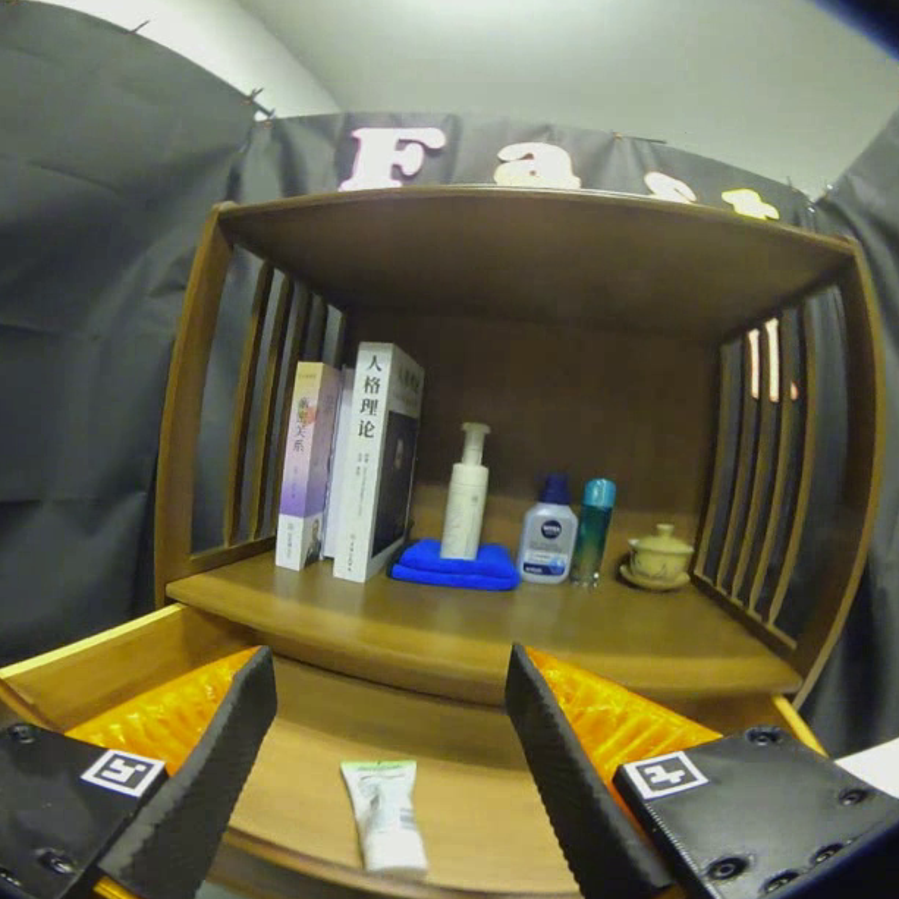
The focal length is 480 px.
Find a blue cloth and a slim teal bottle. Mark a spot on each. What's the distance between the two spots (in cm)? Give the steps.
Blue cloth: at (487, 572), depth: about 47.8 cm
Slim teal bottle: at (599, 494), depth: about 50.3 cm
Difference across the image: about 15.8 cm
Depth difference = 50.3 - 47.8 = 2.5 cm
Straight-line distance = sqrt(difference across the image^2 + depth difference^2) = sqrt(15.8^2 + 2.5^2) = 16.0 cm
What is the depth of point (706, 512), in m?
0.529
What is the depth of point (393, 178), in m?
1.024
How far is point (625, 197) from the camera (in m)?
0.278
